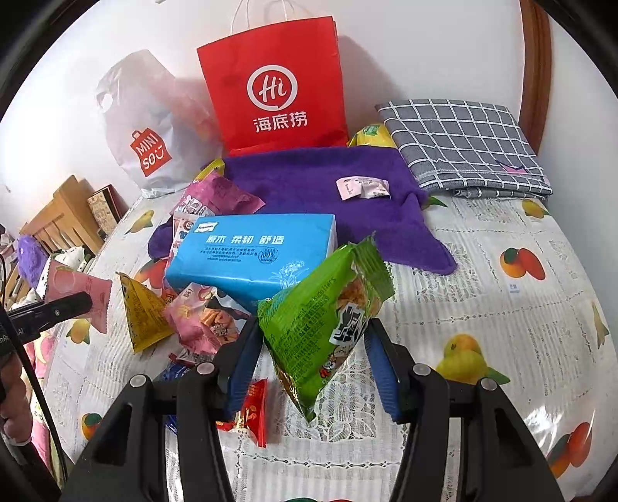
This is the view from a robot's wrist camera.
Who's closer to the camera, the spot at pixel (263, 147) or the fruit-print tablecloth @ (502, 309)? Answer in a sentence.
Between the spot at pixel (263, 147) and the fruit-print tablecloth @ (502, 309), the one that comes first in depth is the fruit-print tablecloth @ (502, 309).
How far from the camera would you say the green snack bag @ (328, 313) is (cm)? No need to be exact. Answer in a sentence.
The range from the camera to the green snack bag @ (328, 313) is 9 cm.
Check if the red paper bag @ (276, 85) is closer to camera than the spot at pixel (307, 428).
no
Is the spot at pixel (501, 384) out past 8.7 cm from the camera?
yes
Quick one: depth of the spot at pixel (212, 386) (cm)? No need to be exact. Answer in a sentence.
Relative to the camera, the spot at pixel (212, 386) sits at a depth of 7 cm.
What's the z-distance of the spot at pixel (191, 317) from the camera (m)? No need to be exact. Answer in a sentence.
In camera coordinates, the spot at pixel (191, 317) has a depth of 0.15 m.
